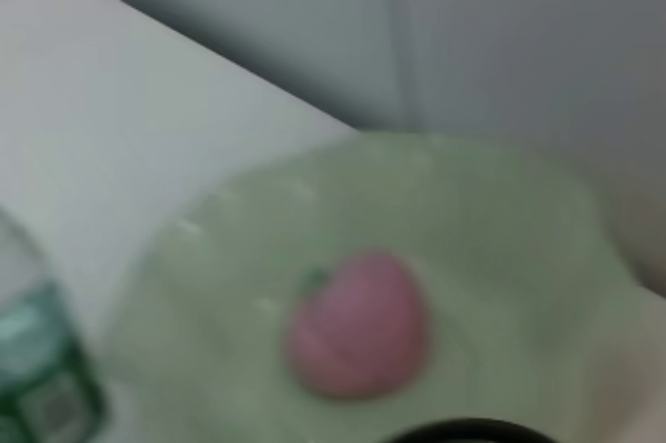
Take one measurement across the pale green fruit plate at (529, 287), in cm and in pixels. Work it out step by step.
True span ≈ 20.7 cm
Edge pixels: (136, 397), (610, 239)
Apparent span = √((610 − 136)² + (397 − 239)²) = 500 px
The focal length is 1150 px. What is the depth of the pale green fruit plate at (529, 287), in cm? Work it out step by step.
Distance from the camera = focal length × true span ÷ apparent span = 1150 × 20.7 ÷ 500 = 47.6 cm
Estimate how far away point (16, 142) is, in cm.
69.2
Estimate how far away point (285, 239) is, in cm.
54.2
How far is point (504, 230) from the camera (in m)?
0.51
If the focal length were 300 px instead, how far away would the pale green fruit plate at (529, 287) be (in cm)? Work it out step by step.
Distance from the camera = focal length × true span ÷ apparent span = 300 × 20.7 ÷ 500 = 12.4 cm
